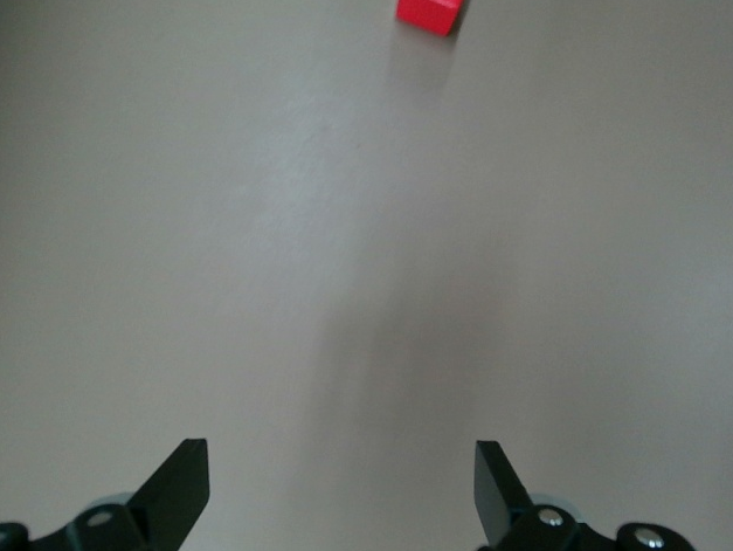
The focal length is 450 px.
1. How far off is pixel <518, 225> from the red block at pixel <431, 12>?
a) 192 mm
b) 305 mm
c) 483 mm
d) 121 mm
a
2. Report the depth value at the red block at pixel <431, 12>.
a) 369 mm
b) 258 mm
a
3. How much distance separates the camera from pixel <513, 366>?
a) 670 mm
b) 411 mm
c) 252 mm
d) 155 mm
b
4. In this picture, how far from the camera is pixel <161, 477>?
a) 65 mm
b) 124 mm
b
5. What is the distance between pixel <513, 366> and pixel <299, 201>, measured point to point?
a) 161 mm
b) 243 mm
b
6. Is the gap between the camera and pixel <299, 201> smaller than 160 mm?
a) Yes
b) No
b
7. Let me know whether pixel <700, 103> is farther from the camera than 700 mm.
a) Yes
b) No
b
